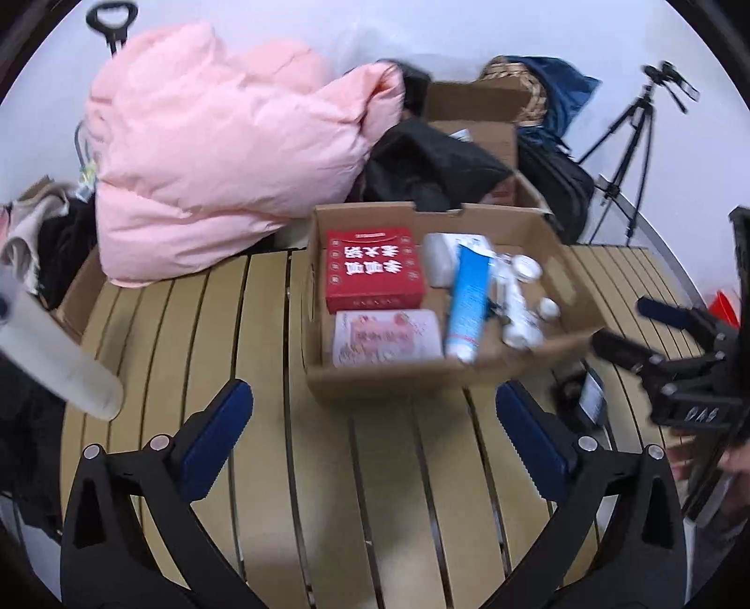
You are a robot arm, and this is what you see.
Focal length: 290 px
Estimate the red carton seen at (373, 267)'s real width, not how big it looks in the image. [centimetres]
Approx. 9.9 cm
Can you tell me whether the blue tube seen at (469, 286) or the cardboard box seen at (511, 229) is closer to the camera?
The blue tube
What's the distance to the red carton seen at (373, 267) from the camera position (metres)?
Approx. 0.305 m
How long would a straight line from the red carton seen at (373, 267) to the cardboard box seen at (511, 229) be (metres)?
Approx. 0.210 m
